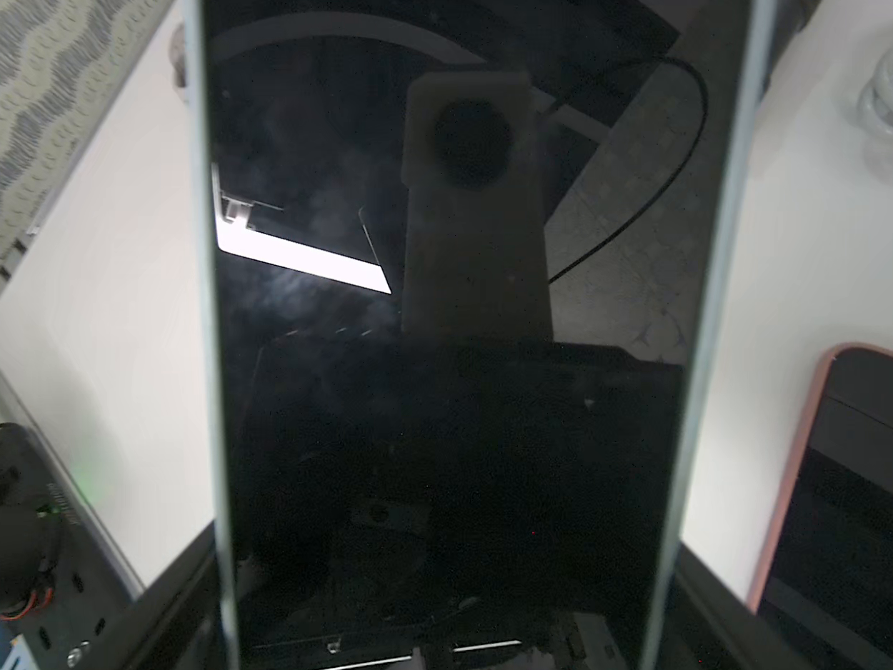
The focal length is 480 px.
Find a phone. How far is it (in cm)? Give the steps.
Pixel: (475, 39)
Edge pixels: (207, 277), (719, 281)
Apparent size = √((719 - 207)² + (281 - 277)²) = 512 px
True size ≈ 7.2 cm
Depth = focal length · true size / apparent size = 480 · 7.2 / 512 = 6.8 cm
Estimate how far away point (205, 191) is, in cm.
6.7
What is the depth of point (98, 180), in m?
0.453
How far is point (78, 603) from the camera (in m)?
0.329
